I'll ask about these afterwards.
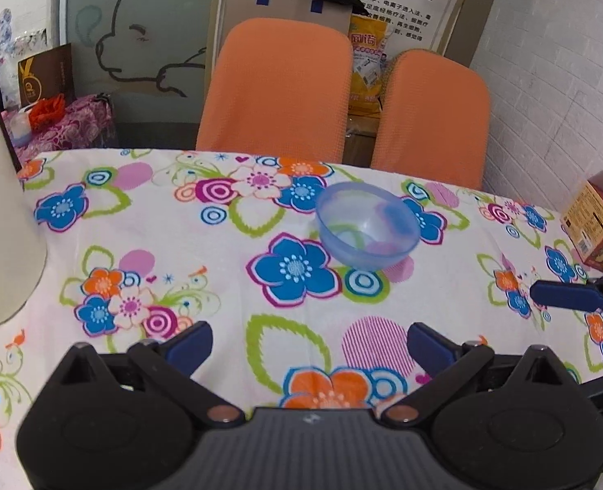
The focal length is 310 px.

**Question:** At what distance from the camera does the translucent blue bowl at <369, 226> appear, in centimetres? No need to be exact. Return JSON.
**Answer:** {"value_cm": 32}

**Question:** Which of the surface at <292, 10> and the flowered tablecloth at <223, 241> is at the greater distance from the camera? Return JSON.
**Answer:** {"value": "surface at <292, 10>"}

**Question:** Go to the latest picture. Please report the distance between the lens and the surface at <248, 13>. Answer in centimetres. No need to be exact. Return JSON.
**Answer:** {"value_cm": 76}

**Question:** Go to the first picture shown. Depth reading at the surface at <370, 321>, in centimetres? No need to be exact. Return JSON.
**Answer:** {"value_cm": 24}

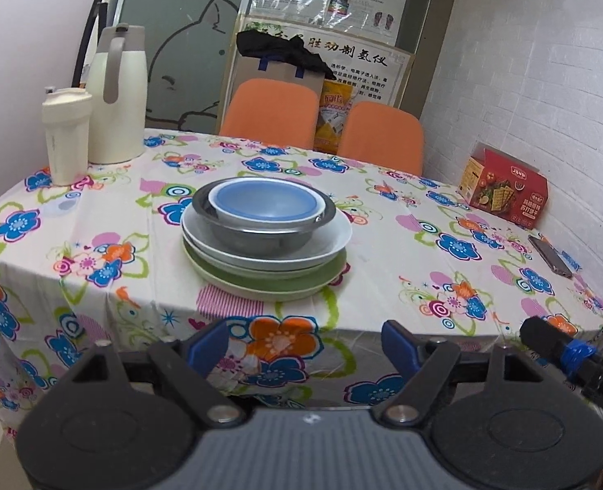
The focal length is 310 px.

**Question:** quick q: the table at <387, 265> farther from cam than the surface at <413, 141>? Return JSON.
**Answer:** {"value": false}

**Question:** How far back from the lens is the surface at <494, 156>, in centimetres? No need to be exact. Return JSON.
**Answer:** {"value_cm": 64}

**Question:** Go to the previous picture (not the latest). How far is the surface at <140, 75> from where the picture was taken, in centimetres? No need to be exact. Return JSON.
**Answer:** {"value_cm": 108}

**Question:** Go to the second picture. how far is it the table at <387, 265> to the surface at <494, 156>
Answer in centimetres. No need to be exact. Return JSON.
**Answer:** {"value_cm": 53}

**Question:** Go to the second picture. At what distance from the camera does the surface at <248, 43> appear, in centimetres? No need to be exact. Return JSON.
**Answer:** {"value_cm": 119}

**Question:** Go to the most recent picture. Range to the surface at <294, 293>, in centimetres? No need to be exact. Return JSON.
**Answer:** {"value_cm": 27}

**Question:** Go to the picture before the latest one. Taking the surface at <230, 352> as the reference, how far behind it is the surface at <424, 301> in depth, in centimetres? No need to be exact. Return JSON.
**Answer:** {"value_cm": 6}

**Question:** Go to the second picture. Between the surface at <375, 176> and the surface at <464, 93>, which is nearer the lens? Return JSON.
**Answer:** {"value": "surface at <375, 176>"}

